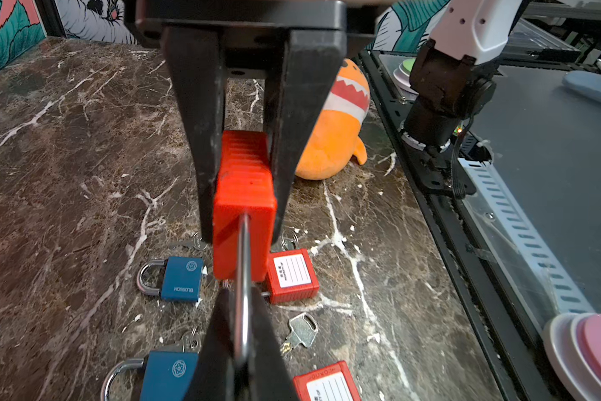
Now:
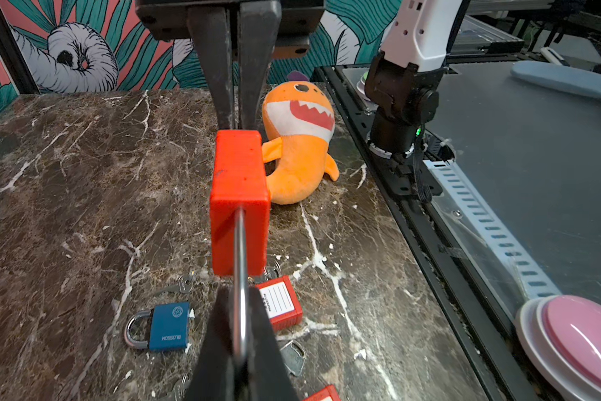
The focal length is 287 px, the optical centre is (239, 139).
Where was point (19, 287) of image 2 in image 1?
[36, 219]
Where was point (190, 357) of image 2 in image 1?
[200, 311]
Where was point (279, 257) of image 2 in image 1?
[297, 230]
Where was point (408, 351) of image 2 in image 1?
[424, 343]
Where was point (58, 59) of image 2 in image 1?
[88, 5]
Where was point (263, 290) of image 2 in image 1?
[281, 260]
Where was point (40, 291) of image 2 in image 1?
[57, 225]
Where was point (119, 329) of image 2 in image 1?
[132, 273]
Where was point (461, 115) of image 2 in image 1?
[502, 118]
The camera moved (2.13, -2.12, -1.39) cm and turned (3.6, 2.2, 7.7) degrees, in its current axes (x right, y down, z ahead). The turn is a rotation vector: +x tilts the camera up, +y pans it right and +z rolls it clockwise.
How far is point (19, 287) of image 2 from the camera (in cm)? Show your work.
Match in image 1: (36, 219)
Lens distortion: small, but non-square pixels can throw off triangulation
Estimated depth ≈ 32.1 cm
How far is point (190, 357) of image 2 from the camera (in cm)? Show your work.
Match in image 1: (200, 311)
Lens distortion: small, but non-square pixels can throw off triangulation
Estimated depth ≈ 26.7 cm
